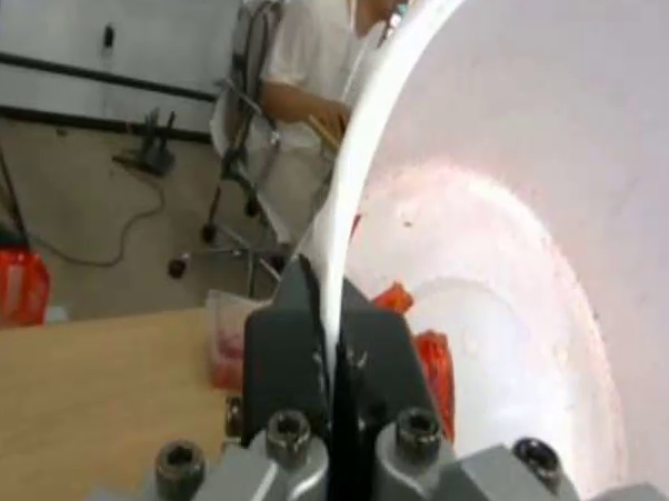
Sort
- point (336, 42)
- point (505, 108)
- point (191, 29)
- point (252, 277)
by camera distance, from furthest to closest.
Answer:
point (191, 29), point (252, 277), point (336, 42), point (505, 108)

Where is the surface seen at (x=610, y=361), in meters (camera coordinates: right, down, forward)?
(0.117, 0.036, 0.244)

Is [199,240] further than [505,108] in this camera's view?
Yes

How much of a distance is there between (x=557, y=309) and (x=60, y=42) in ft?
9.411

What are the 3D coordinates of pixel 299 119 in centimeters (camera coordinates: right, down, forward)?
(-12.9, -34.5, 192.7)

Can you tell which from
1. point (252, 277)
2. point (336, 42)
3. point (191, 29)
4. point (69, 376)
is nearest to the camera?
point (69, 376)

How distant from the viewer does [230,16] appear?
3.165 m

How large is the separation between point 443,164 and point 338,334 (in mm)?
110

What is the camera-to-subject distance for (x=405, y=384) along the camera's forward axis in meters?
0.106

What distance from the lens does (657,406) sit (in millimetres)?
237

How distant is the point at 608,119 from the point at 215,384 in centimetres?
59.1

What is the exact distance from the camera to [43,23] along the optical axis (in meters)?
2.492

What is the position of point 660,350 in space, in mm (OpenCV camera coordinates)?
(132, 31, 236)

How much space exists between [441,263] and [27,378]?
0.536m

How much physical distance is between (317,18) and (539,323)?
1.813m

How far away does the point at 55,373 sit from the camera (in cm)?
59.4

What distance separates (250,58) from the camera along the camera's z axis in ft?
6.667

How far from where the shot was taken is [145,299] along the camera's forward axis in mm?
2142

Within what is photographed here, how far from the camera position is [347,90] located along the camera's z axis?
198.9 centimetres

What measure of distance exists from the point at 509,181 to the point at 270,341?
0.146m

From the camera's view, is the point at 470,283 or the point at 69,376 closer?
the point at 470,283

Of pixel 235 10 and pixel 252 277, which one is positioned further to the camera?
pixel 235 10

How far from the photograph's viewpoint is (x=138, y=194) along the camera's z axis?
266.7cm
